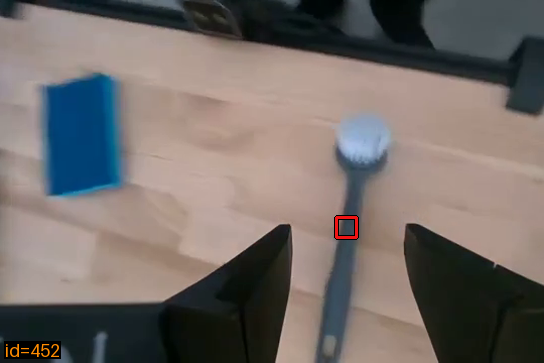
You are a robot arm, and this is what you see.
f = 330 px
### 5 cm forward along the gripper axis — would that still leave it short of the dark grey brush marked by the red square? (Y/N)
Y

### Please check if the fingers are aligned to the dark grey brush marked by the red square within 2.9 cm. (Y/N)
N

